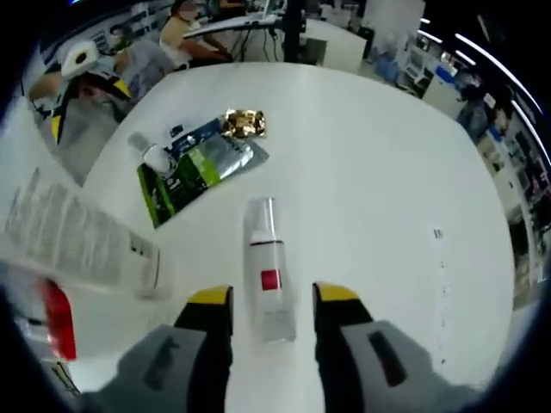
Which is at a greater distance from the camera, the surface at x=194, y=217 or the surface at x=387, y=187? Tell me briefly. The surface at x=387, y=187, it's more distant.
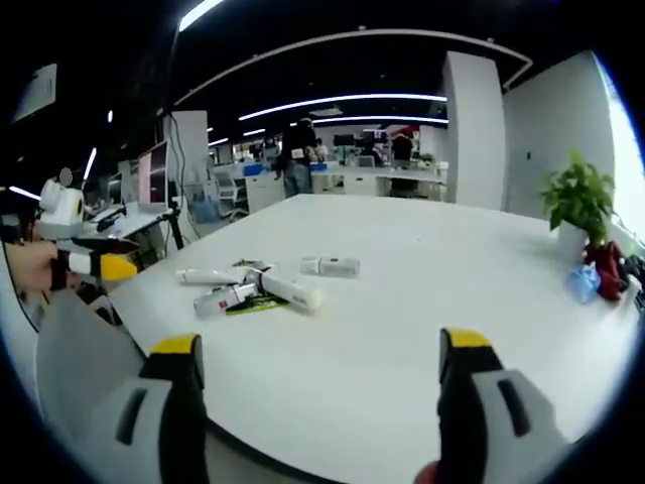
Which is at a greater distance from the camera, the surface at x=185, y=220 or the surface at x=275, y=285? Tell me briefly. The surface at x=185, y=220, it's more distant.
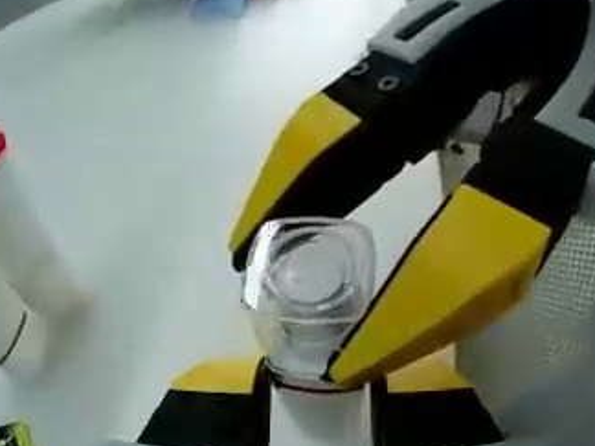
Which is at a greater distance from the camera, the surface at x=48, y=261 or the surface at x=344, y=65? Tell me briefly. The surface at x=344, y=65, it's more distant.
